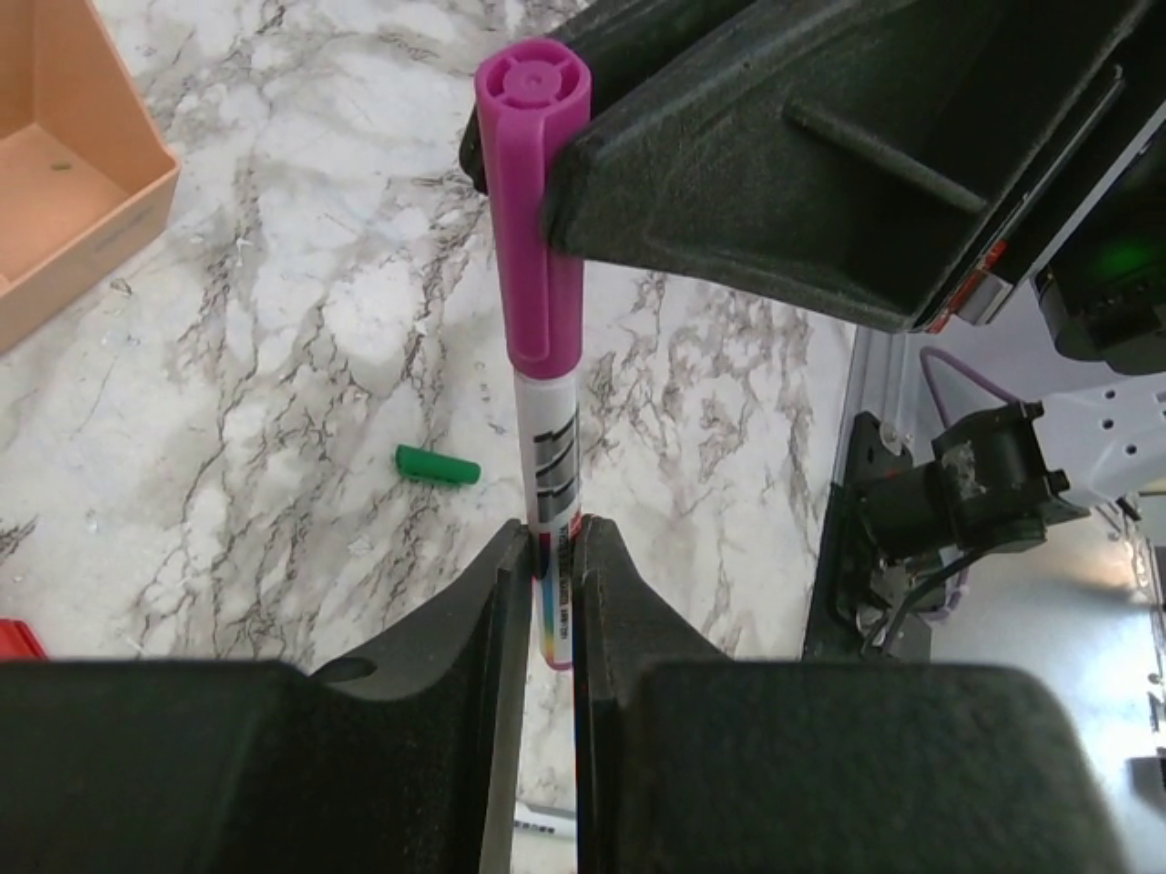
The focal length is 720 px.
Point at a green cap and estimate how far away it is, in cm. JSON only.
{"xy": [419, 465], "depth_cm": 33.4}
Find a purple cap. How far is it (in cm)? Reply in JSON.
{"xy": [532, 90], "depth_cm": 7.9}
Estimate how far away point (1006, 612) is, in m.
0.635
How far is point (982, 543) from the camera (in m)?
0.459
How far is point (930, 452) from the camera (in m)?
0.655
